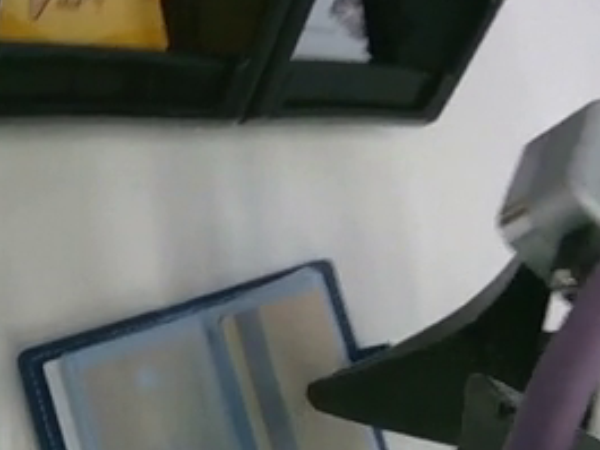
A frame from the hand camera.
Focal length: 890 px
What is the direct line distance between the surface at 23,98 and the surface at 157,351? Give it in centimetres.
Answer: Roughly 10 centimetres.
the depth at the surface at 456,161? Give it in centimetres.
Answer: That's 48 centimetres.
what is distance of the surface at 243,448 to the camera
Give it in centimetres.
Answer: Estimated at 33 centimetres.
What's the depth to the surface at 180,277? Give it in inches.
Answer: Maybe 13 inches.
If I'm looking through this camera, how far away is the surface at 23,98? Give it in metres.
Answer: Depth: 0.28 metres.
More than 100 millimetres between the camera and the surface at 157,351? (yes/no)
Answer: Yes
